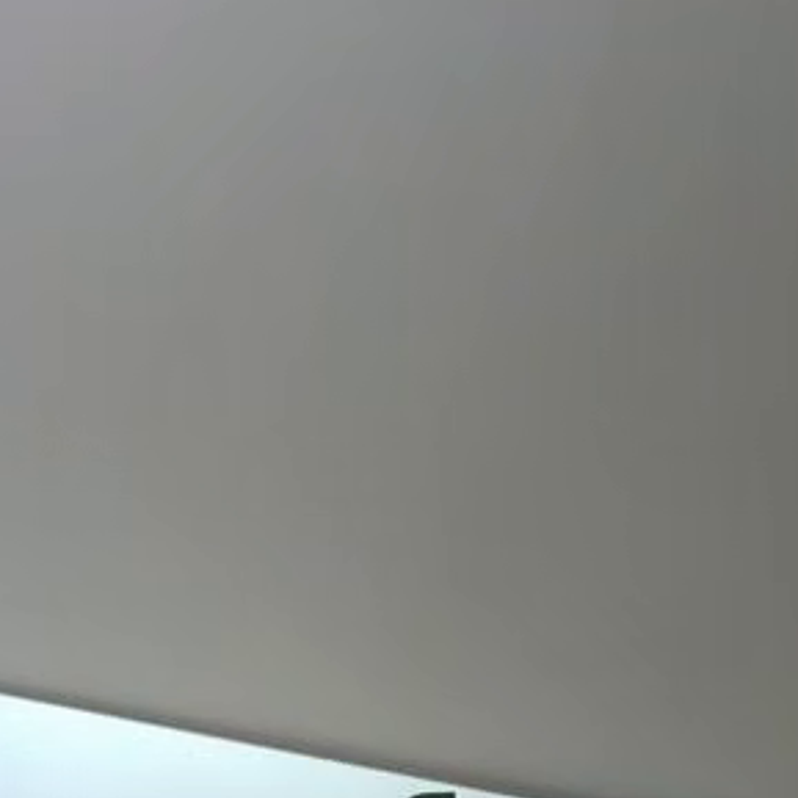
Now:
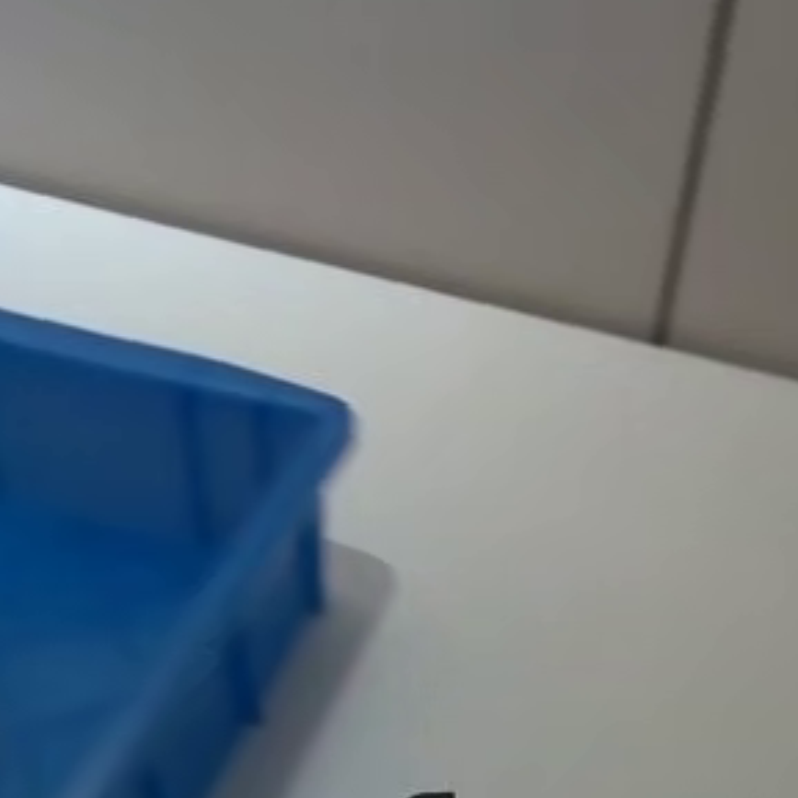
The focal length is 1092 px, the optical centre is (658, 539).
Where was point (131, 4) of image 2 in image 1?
[400, 624]
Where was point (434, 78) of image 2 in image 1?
[628, 661]
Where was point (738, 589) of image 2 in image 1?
out of view
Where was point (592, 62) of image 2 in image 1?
[751, 642]
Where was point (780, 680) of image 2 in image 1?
out of view
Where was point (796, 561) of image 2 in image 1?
out of view
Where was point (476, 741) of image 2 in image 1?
out of view
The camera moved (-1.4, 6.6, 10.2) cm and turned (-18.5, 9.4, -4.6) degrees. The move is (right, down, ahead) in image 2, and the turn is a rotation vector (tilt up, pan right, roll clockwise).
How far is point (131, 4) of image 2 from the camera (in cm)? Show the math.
Match in image 1: (400, 624)
Lens distortion: too large to triangulate
Depth by eye: about 44.6 cm
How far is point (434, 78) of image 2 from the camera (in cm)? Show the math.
Match in image 1: (628, 661)
Lens distortion: small
Corrected for the turn = (628, 661) rotated by (18.5, -9.4, 4.6) degrees = (447, 292)
Disparity in y = 292 - 78 = 214 px
Pixels from centre = 292 - 539 = -247 px
Depth = (focal length * move down - pixels from centre * move ahead) / disparity = (1092 * 6.6 - (-247) * 10.2) / 214 = (7207.2 - (-2519.4)) / 214 = 9726.6 / 214 = 45.5 cm
